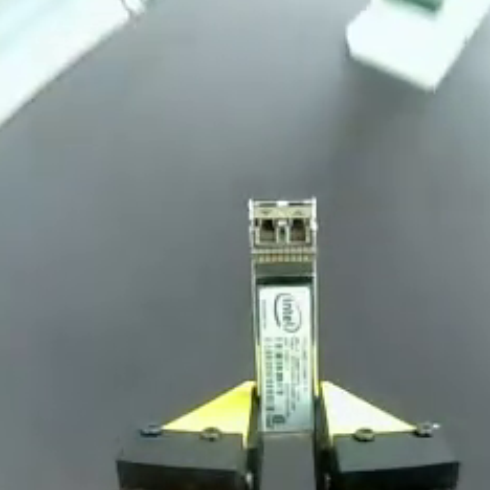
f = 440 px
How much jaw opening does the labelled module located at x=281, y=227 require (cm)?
1.5 centimeters
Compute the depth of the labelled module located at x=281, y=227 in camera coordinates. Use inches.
4.3 inches
